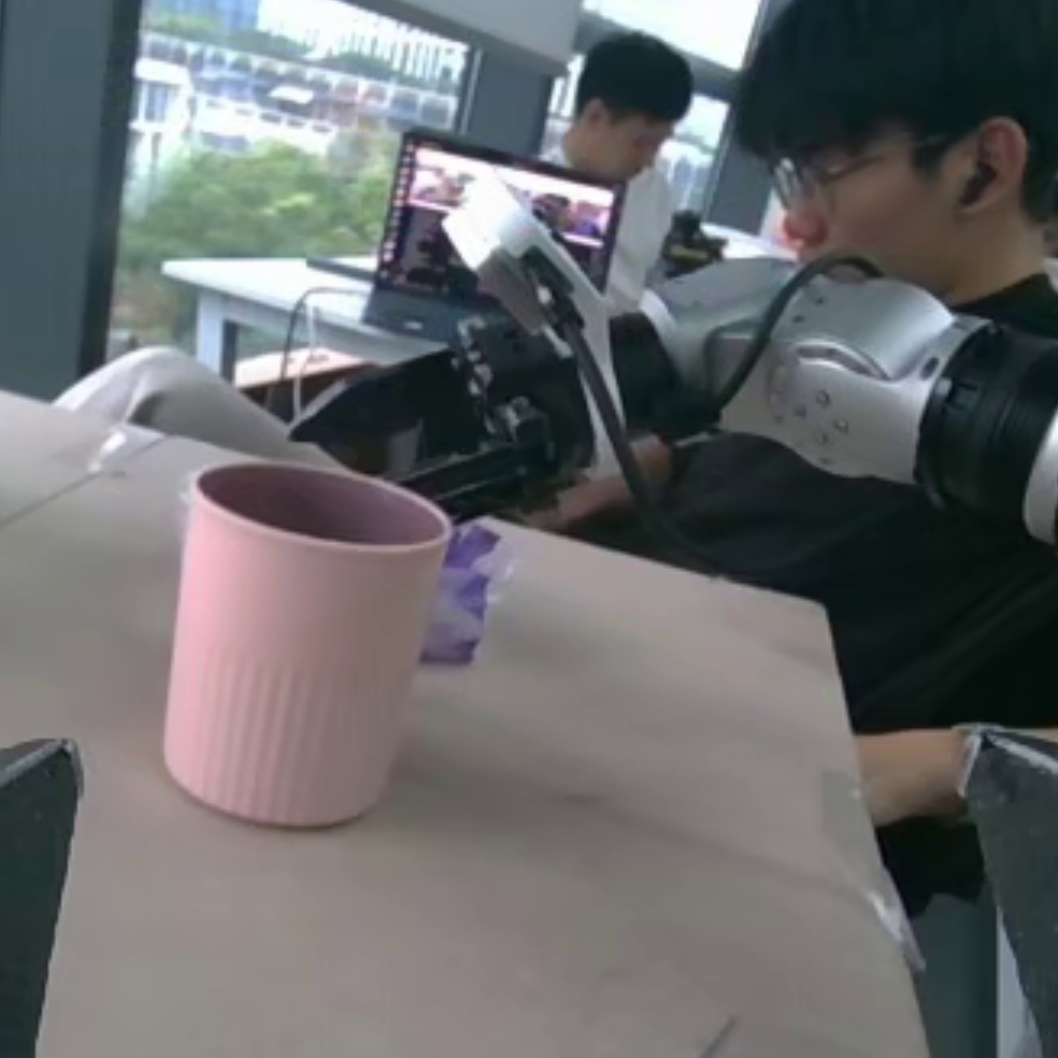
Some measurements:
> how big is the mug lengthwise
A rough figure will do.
The real-world length of the mug comes to approximately 5 inches.
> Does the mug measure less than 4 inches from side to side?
yes
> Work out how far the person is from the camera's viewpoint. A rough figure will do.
In camera coordinates, the person has a depth of 33 inches.
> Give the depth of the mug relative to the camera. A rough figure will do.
Judging by eye, the mug is 15 inches from the camera.
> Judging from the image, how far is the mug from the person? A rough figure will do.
The mug and the person are 27 inches apart.
